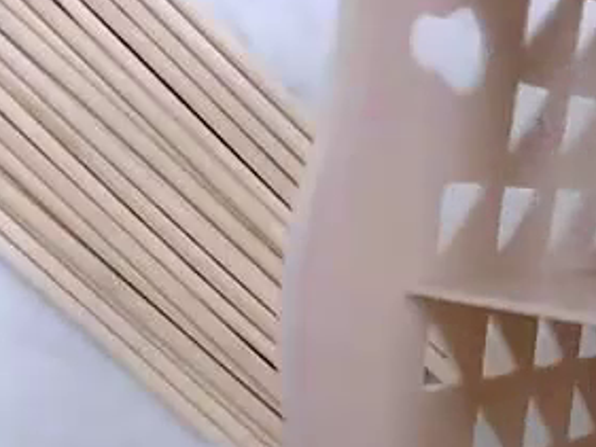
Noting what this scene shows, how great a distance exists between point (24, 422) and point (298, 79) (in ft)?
0.43

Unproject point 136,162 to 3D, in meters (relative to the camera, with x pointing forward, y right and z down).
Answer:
(0.279, -0.046, -0.018)

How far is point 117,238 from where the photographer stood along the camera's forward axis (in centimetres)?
28.0

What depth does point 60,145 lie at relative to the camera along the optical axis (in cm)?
28.4

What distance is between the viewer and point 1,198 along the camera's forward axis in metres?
0.29

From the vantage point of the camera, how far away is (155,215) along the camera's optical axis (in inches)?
10.91

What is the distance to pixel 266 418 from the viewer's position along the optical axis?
26.9 cm

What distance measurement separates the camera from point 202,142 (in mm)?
274

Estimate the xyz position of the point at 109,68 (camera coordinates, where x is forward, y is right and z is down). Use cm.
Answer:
(28.0, -5.4, -4.4)

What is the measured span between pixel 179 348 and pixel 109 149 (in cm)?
6.1

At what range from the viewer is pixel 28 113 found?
286 mm

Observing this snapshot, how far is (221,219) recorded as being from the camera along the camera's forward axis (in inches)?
10.74

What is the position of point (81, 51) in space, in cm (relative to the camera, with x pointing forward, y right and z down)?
(28.2, -6.2, -4.9)

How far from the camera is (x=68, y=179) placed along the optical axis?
0.930 ft
